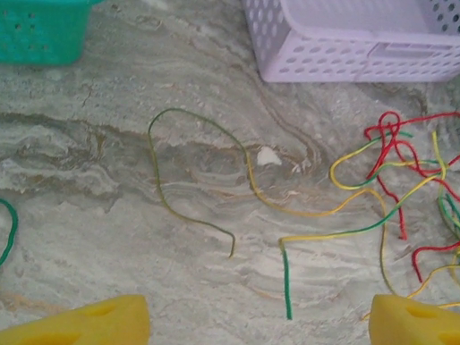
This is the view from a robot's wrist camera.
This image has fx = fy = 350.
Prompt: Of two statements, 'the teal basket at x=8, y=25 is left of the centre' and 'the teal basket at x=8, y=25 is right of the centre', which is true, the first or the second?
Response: the first

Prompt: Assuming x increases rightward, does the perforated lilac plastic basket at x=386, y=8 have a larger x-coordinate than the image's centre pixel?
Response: yes

